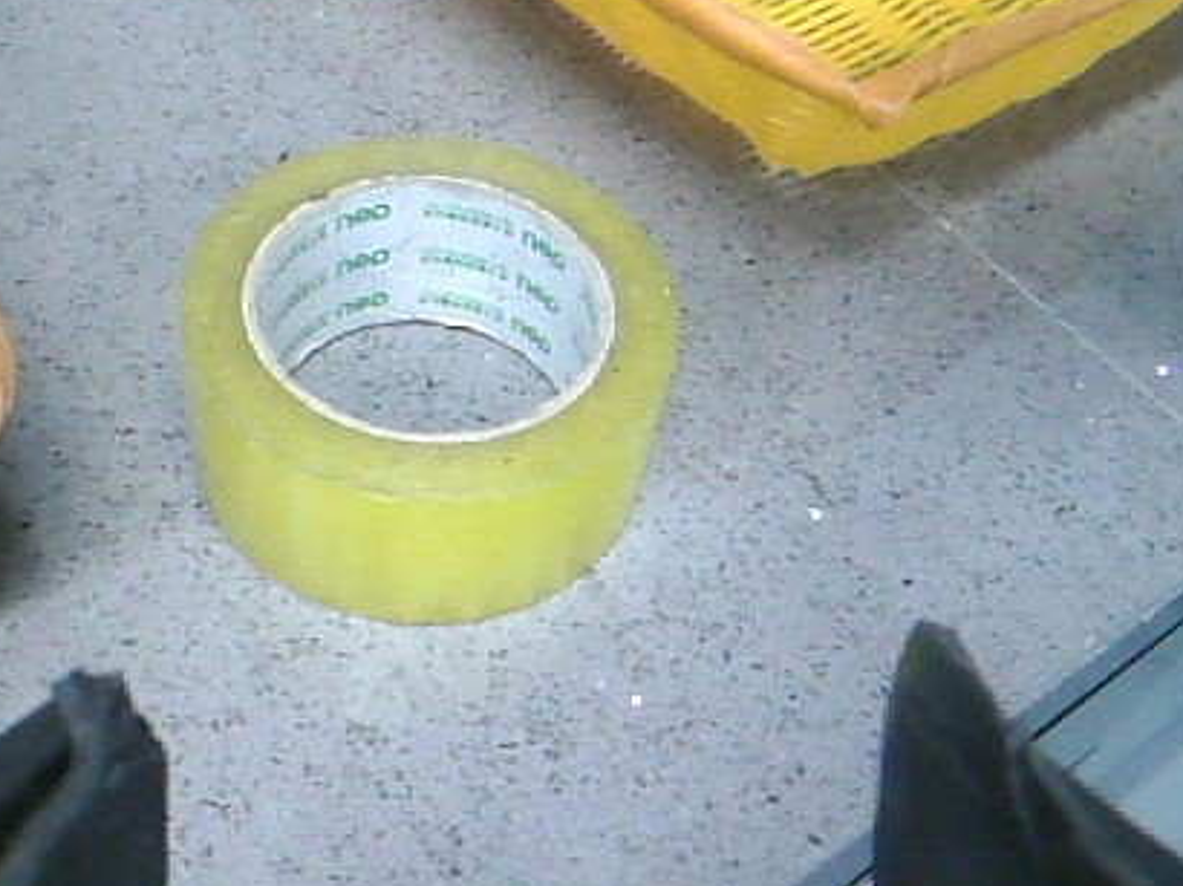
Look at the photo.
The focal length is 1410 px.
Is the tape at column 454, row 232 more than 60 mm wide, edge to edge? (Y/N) Y
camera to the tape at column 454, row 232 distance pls 34.9 cm, roughly.
